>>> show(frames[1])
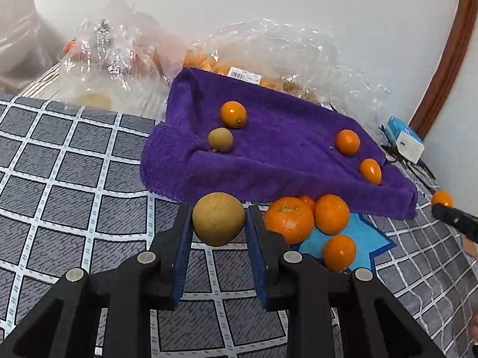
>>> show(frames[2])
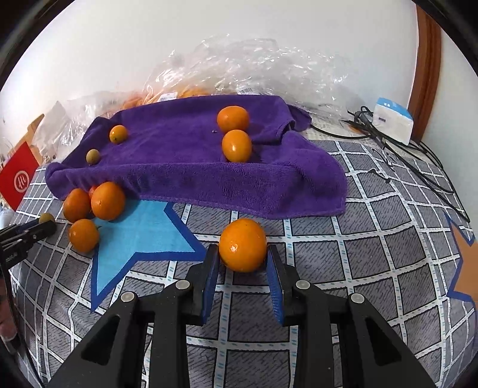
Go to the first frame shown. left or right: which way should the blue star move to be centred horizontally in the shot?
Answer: left
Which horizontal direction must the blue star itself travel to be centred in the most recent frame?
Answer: right
